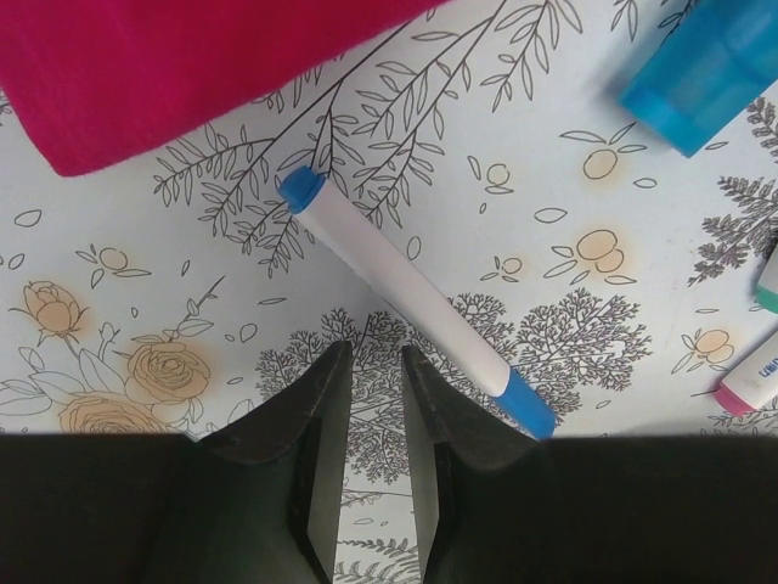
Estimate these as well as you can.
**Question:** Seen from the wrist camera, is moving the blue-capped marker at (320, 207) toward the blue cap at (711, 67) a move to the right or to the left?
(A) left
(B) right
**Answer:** (B)

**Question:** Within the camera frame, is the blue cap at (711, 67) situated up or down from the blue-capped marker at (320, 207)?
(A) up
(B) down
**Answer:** (A)

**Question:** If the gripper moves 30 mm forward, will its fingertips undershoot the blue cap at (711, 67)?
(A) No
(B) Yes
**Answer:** (A)

